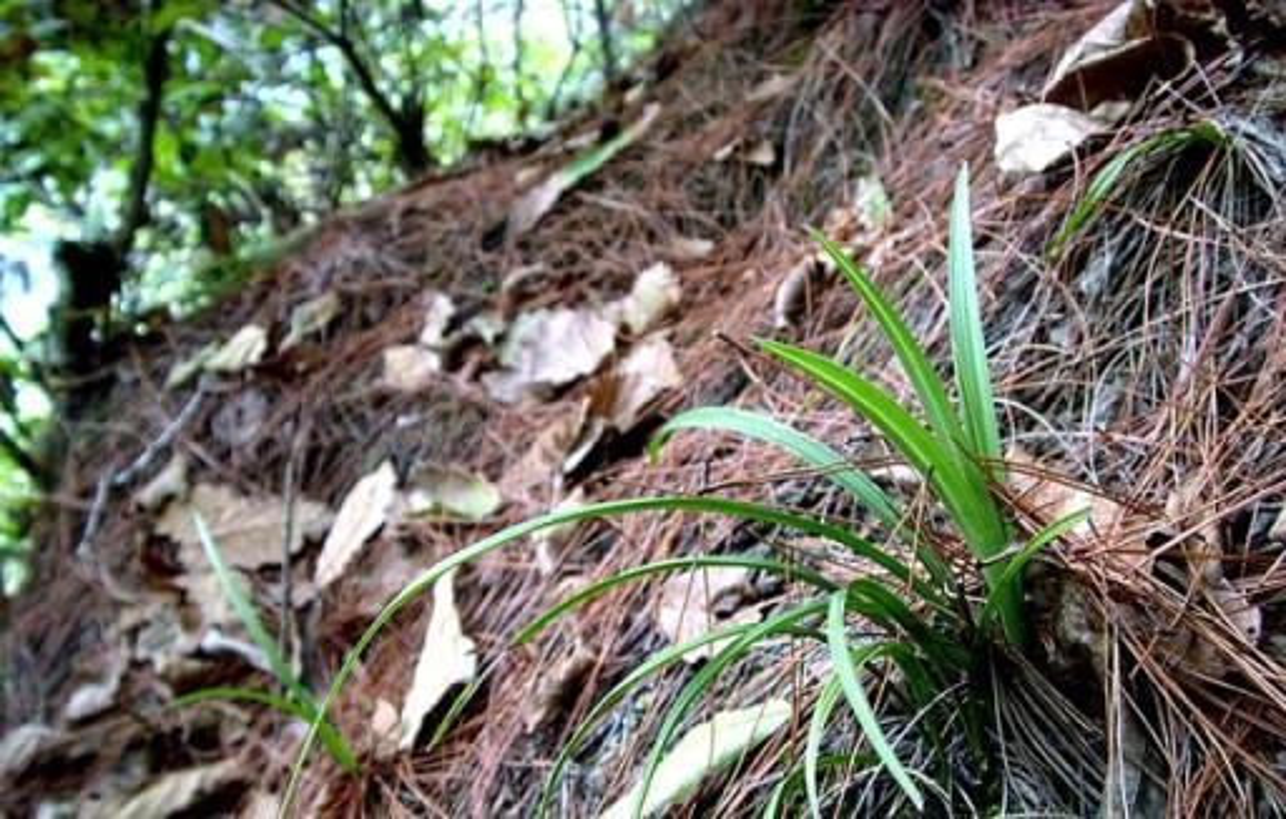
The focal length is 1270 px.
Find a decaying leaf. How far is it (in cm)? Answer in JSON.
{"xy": [438, 661], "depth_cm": 50.3}
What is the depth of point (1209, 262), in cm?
42.9
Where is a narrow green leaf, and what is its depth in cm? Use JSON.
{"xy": [568, 518], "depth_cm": 35.5}
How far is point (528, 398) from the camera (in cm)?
63.6
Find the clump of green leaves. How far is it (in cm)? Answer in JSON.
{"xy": [275, 661], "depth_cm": 49.7}
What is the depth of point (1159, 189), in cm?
45.4
